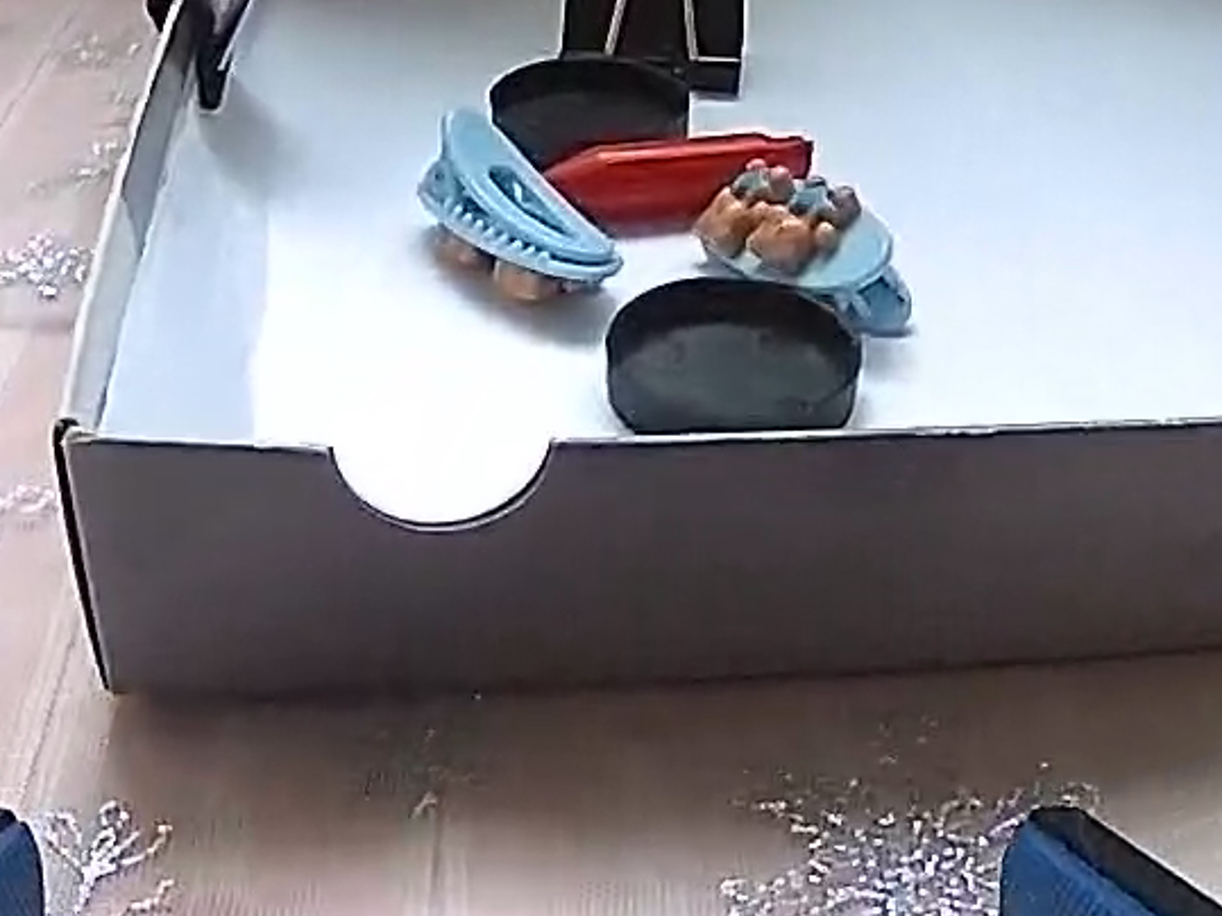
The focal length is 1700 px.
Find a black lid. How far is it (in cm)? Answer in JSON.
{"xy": [715, 352], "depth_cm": 22.9}
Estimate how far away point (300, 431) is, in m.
0.217
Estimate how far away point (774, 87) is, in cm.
30.8
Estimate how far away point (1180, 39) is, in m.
0.334
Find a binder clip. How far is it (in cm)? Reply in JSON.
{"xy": [626, 14], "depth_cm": 30.8}
